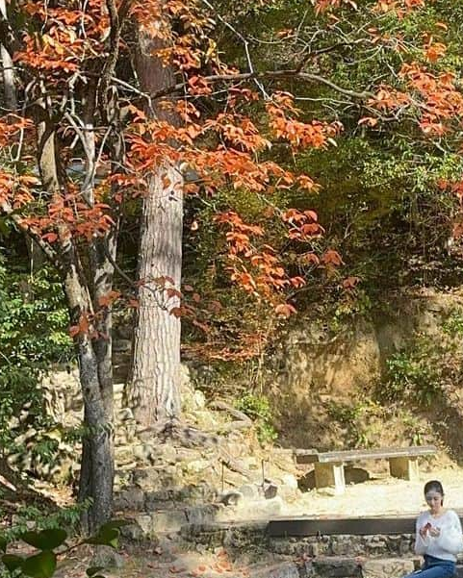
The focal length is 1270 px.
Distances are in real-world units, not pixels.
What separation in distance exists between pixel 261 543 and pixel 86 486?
141 cm

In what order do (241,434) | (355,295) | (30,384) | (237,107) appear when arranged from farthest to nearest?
(355,295), (241,434), (237,107), (30,384)

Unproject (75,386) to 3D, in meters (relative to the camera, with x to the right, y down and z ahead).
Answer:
(-1.46, 0.92, 12.26)

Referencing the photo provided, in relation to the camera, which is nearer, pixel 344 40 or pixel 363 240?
pixel 344 40

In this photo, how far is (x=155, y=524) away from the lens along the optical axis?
9.36 m

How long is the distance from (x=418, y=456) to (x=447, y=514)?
13.7 ft

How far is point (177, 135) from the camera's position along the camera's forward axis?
25.2 feet

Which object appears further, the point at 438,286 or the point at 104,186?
the point at 438,286

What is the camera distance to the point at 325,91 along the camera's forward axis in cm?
1199

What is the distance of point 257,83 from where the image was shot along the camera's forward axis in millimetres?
8861

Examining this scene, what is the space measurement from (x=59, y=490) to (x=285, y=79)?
14.7 feet

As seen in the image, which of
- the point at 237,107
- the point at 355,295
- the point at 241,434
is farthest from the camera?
the point at 355,295

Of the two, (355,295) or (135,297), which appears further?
(355,295)

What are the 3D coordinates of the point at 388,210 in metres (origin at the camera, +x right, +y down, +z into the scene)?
(1.73, -0.87, 13.94)

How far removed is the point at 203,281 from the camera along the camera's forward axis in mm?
13521

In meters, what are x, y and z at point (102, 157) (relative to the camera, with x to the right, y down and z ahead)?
(-0.93, -0.96, 9.34)

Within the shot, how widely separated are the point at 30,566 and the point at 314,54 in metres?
7.55

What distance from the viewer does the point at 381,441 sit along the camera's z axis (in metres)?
13.3

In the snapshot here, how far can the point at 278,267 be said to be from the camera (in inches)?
335

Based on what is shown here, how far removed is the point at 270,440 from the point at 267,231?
6.88 ft

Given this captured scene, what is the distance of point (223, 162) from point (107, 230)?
0.90 meters

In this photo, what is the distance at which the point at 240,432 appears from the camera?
1187 centimetres

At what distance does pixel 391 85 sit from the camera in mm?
9921
